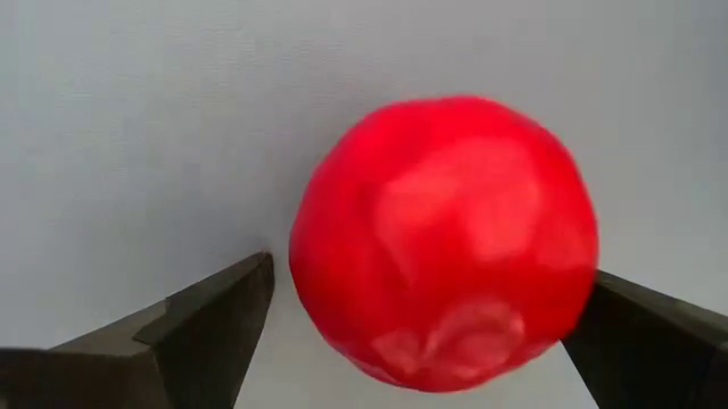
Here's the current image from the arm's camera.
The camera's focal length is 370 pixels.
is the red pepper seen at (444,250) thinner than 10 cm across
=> yep
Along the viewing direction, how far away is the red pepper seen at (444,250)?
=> Roughly 6.0 cm.
